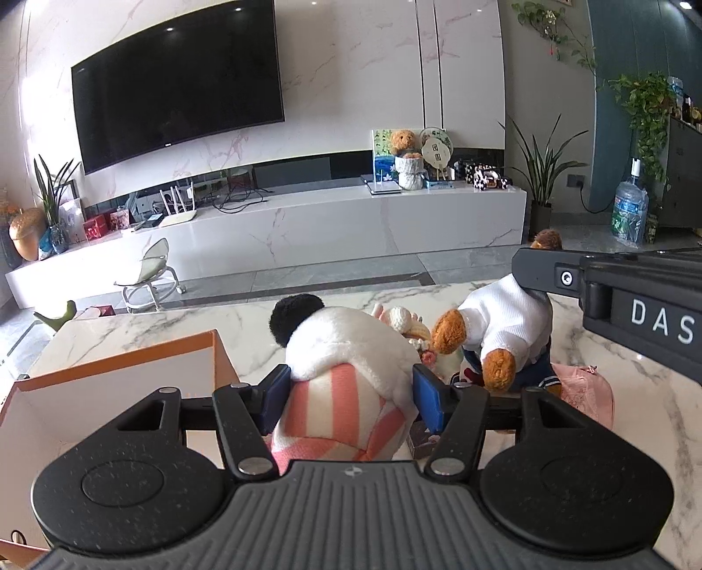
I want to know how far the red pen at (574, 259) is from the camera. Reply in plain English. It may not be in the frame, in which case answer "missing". missing
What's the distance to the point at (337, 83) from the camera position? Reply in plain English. In camera coordinates, the point at (337, 83) has a depth of 1.4 m.
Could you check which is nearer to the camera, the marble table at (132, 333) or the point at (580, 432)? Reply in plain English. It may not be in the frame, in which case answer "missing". Between the marble table at (132, 333) and the point at (580, 432), the one more in the foreground is the point at (580, 432).
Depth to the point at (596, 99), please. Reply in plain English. The point at (596, 99) appears at a camera distance of 1.4 m.
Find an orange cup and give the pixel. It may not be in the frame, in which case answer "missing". missing
